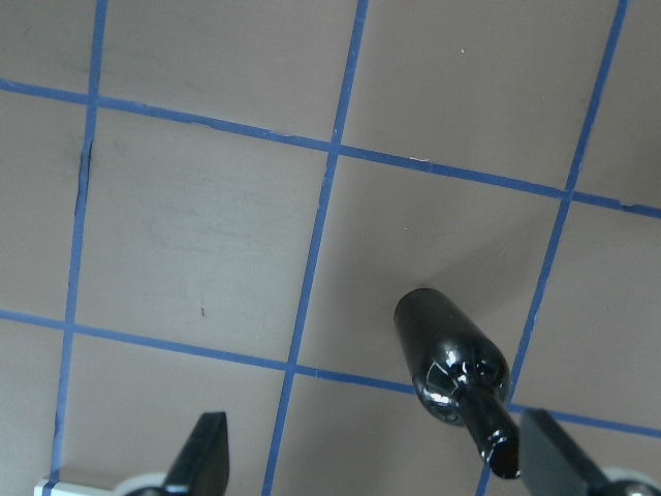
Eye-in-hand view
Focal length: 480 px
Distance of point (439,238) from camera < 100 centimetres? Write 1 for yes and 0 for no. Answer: 1
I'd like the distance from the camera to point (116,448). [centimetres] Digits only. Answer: 53.8
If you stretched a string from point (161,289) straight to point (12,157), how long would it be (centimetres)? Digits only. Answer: 19.7
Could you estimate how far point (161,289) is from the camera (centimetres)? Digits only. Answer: 50.4
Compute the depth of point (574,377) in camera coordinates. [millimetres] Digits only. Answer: 523
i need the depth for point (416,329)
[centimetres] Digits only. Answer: 40.7
